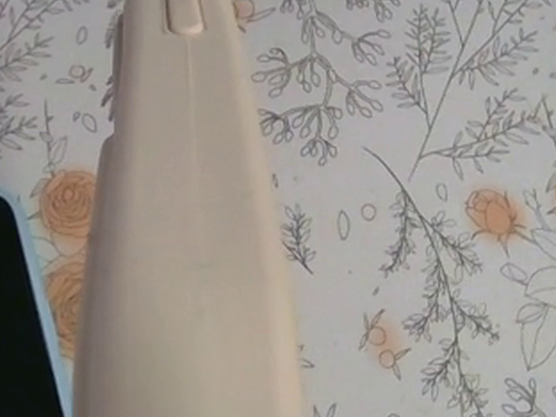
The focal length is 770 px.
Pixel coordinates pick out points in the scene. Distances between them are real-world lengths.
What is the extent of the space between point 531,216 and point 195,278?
272 mm

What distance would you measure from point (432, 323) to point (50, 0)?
0.665 ft

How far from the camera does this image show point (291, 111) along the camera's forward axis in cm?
31.6

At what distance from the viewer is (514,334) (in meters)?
0.30

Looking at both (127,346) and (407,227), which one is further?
(407,227)

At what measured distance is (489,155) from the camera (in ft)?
1.05

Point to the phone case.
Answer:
(188, 282)

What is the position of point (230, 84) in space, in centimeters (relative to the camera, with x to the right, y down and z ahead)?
(-0.5, -1.3, 7.9)

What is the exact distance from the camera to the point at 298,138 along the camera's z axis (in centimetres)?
31.3

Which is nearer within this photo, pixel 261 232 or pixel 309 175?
pixel 261 232

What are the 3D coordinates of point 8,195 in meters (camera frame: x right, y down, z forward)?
(-0.106, -0.005, 0.293)

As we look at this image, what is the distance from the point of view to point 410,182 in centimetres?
31.4

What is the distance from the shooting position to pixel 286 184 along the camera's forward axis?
0.31 metres

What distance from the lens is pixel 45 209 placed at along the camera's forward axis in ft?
0.97

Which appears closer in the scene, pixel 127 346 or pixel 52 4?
pixel 127 346

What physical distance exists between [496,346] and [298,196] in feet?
0.30

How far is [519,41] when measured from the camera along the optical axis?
335mm

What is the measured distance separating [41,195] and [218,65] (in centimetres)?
23.3
